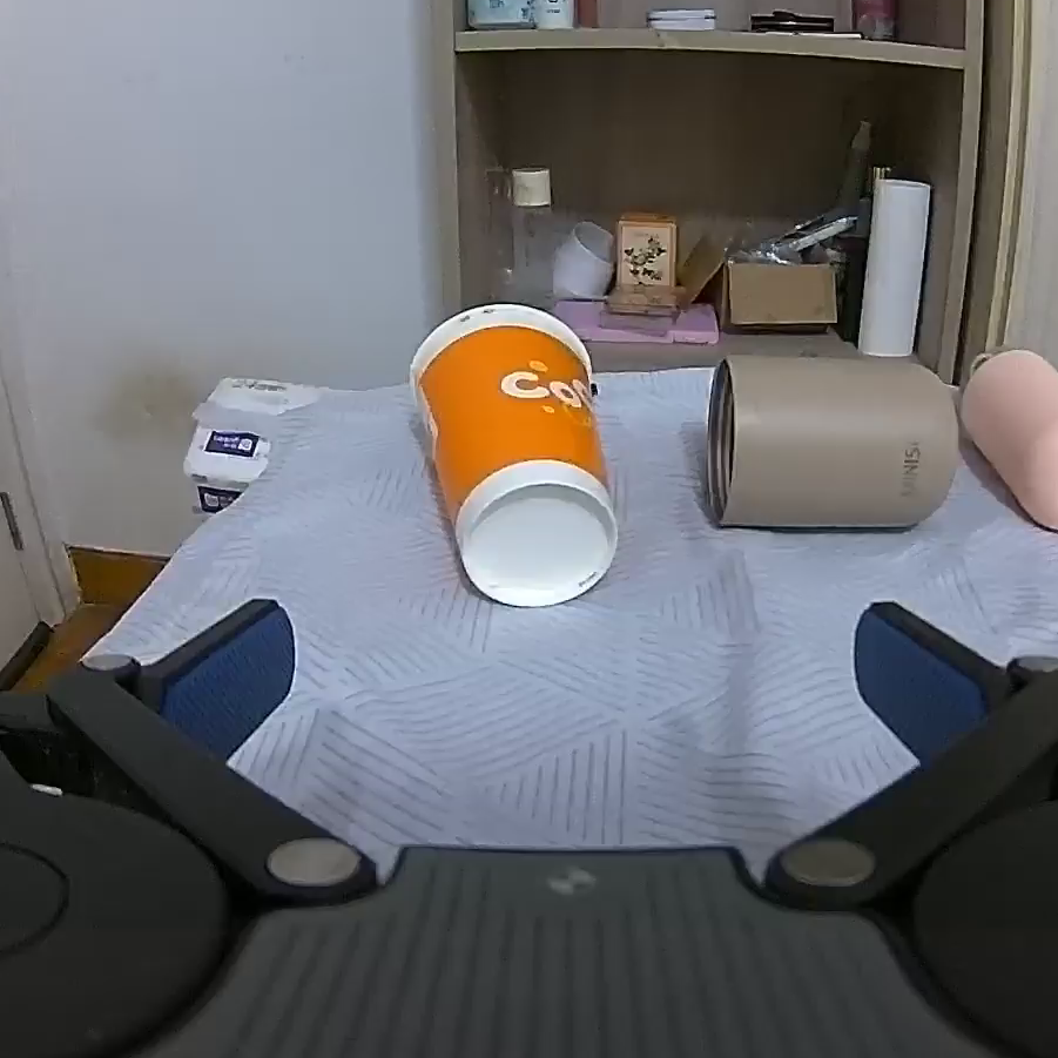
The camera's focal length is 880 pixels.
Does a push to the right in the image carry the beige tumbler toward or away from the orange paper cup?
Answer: away from
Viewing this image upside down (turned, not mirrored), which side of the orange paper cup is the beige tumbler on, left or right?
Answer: left
